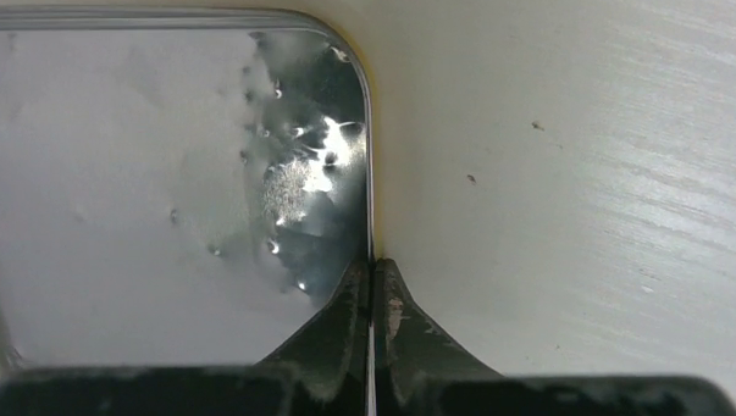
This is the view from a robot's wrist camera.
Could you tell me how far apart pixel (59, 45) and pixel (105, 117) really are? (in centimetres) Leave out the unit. 2.3
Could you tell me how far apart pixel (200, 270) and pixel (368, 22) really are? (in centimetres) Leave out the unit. 9.8
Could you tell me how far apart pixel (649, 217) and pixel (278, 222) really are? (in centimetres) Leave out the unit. 9.8
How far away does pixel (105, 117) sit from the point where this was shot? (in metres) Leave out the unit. 0.158
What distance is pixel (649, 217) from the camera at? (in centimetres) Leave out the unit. 12.2
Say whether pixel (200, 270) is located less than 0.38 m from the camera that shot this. Yes
